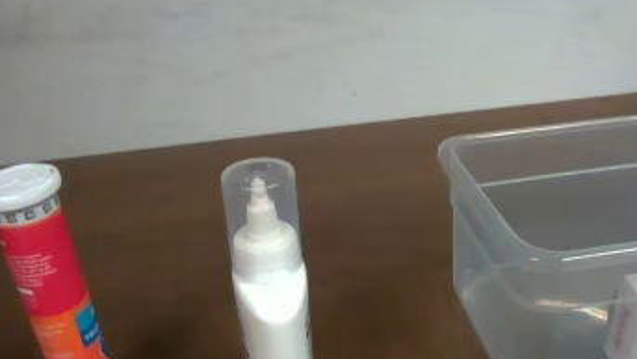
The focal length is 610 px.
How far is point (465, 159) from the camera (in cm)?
36.0
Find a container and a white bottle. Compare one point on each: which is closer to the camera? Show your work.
Container: at (598, 201), depth ≈ 40.0 cm
White bottle: at (268, 257), depth ≈ 23.9 cm
Depths: 23.9 < 40.0
Answer: white bottle
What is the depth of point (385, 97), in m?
0.64
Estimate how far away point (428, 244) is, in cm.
44.8
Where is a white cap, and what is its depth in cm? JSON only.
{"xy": [15, 186], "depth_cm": 25.0}
